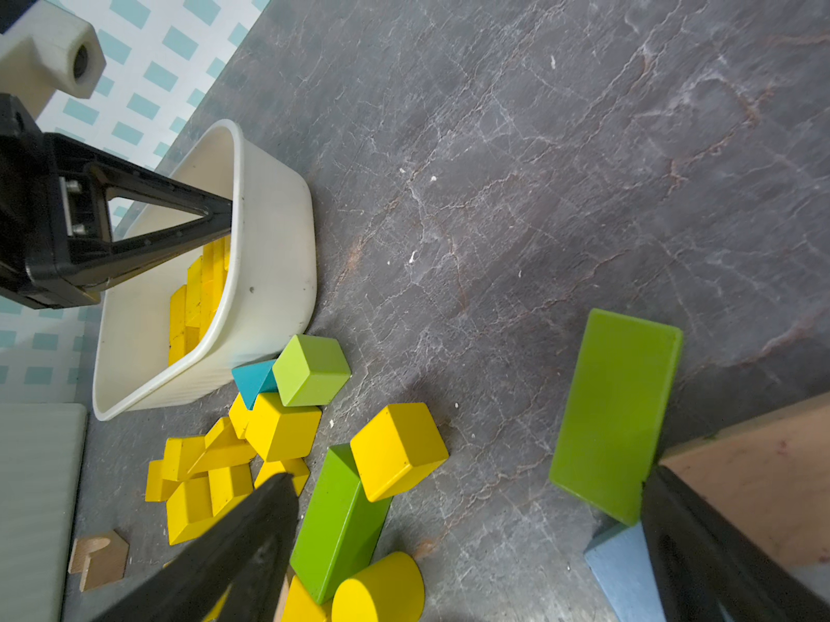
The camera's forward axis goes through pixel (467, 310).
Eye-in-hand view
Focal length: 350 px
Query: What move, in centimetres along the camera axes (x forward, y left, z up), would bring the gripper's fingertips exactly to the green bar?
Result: (7.2, 6.0, -4.7)
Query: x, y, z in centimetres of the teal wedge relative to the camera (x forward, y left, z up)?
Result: (23.0, 14.0, -4.8)
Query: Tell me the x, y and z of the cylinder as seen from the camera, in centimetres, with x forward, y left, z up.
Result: (15.5, 3.8, -11.8)
